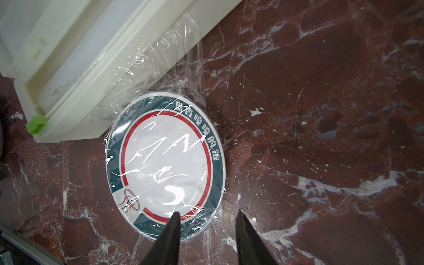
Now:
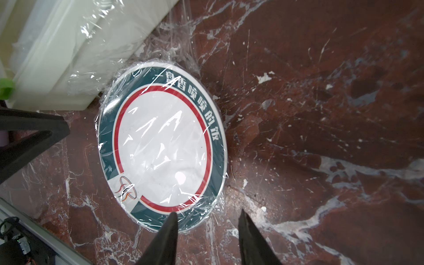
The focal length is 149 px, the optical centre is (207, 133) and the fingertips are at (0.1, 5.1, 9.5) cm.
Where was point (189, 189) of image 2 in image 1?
[191, 201]
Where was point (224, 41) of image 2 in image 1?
[224, 80]
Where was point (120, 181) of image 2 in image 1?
[124, 194]
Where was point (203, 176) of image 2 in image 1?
[204, 190]
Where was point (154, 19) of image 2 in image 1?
[171, 63]
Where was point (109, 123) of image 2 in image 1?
[118, 140]
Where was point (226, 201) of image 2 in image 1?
[222, 212]
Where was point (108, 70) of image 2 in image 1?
[125, 98]
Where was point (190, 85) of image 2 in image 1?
[196, 114]
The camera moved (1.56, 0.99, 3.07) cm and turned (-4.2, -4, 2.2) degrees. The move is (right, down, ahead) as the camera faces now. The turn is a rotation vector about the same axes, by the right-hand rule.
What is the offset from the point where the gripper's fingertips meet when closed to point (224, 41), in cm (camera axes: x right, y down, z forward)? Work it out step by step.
Same point in image 1: (224, 80)
Lens distortion: small
With the camera's turn undone = (224, 80) rotated by (4.2, 4, -2.2) degrees = (233, 66)
Disparity in y = 66 − 41 = 25 px
Pixels from centre = 66 − 133 = -67 px
Depth = (focal length × move down − pixels from centre × move ahead) / disparity = (149 × 0.99 − (-67) × 3.07) / 25 = (147.51 − (-205.69)) / 25 = 353.2 / 25 = 14.1 cm
Right of the camera ≈ 1.6 cm
Down from the camera ≈ -8.1 cm
From the fingertips = (right, down, depth) − fingertips = (1.6, -8.1, 14.1) − (0.1, 5.1, 9.5) = (1.5, -13.2, 4.6) cm
Between the fingers? no
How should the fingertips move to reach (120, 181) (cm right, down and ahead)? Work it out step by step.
Same point in image 1: (124, 194)
Lens distortion: small
With the camera's turn undone = (124, 194) rotated by (4.2, 4, -2.2) degrees = (141, 182)
Disparity in x = 141 − 120 = 21 px
Pixels from centre = 141 − 207 = -66 px
Depth = (focal length × move right − pixels from centre × move ahead) / disparity = (149 × 1.56 − (-66) × 3.07) / 21 = (232.44 − (-202.62)) / 21 = 435.06 / 21 = 20.7 cm
Right of the camera ≈ -12.0 cm
Down from the camera ≈ 6.3 cm
From the fingertips = (right, down, depth) − fingertips = (-12.0, 6.3, 20.7) − (0.1, 5.1, 9.5) = (-12.1, 1.2, 11.2) cm
Between the fingers? no
